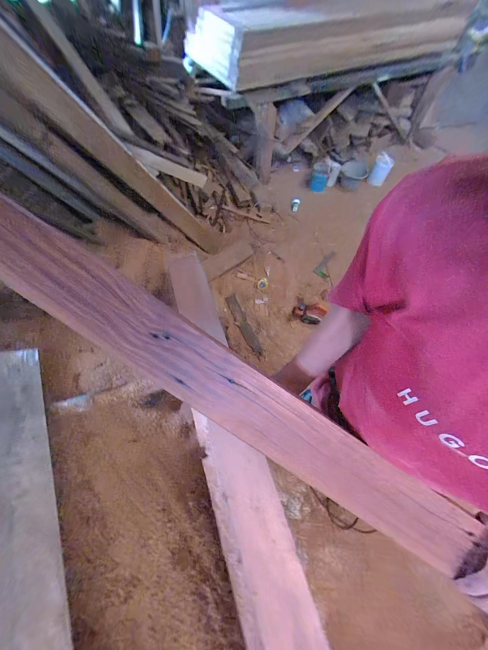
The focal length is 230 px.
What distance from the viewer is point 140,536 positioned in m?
0.844

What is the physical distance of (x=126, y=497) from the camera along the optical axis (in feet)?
3.037

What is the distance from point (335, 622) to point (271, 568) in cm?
103.9

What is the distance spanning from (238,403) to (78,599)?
3.047ft

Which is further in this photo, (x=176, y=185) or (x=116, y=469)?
(x=176, y=185)

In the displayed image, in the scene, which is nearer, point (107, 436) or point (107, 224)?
point (107, 436)

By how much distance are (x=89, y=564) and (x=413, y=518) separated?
101.4 cm

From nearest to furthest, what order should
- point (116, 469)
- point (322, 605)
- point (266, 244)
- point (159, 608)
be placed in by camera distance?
point (159, 608) → point (116, 469) → point (322, 605) → point (266, 244)

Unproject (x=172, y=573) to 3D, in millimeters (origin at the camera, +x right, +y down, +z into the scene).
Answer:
(-242, 841, 788)

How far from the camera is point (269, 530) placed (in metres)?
0.577

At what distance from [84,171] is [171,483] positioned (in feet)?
4.932

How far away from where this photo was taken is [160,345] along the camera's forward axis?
0.376 m

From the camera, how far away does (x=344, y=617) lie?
1.090 m

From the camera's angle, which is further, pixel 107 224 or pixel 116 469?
pixel 107 224

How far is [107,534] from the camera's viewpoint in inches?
33.39

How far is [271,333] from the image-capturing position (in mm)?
1694

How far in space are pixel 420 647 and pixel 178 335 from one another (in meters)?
1.849

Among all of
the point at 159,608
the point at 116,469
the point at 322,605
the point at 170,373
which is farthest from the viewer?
the point at 322,605

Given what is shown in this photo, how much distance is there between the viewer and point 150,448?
3.351 feet

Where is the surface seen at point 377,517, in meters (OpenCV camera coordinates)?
(0.228, 0.330, 0.398)

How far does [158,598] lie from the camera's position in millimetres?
742

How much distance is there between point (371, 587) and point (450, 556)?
45.99 inches

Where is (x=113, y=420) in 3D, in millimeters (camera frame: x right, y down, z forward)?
(-582, 429, 1040)
